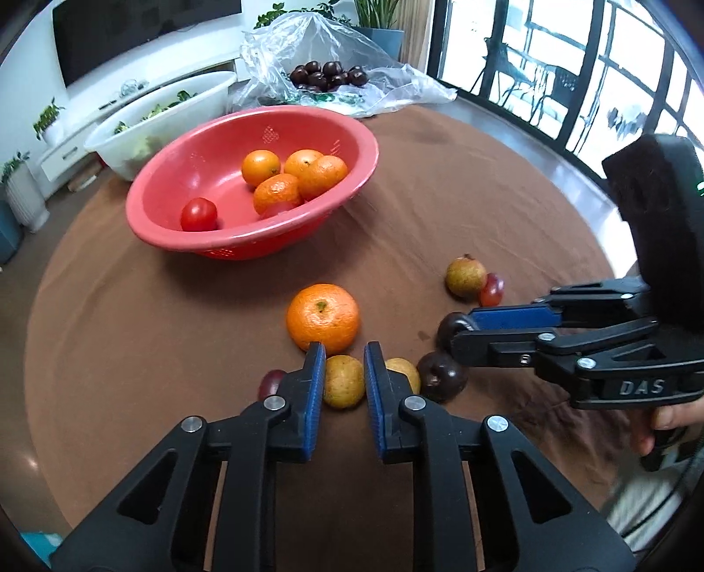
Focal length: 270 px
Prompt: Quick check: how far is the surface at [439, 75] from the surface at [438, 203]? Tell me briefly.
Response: About 276.2cm.

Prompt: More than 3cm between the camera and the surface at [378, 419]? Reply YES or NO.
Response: YES

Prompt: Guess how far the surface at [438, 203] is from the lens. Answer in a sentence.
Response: It's 23.1cm away.

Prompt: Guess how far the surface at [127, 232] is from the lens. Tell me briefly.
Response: 20.9cm from the camera.

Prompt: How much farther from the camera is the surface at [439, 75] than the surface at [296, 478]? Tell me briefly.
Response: Roughly 186.5cm farther from the camera.

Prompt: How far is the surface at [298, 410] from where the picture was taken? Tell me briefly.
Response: Looks like 7.9cm.

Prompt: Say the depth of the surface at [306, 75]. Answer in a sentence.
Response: It's roughly 32.7cm from the lens.

